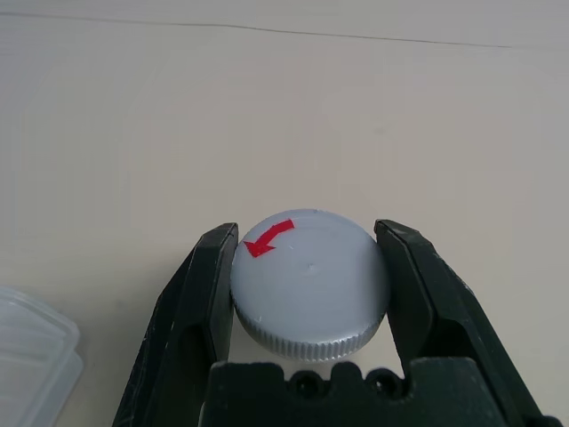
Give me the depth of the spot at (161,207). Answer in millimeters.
Maybe 200 mm.
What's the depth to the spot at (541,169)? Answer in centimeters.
Roughly 21.0 cm.
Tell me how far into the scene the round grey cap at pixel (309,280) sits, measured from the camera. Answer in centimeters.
10.6 cm or so.
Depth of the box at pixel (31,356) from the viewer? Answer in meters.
0.146 m from the camera.
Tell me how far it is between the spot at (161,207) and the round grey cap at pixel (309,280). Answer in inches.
My estimate is 4.8 in.
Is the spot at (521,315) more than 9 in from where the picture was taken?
nope
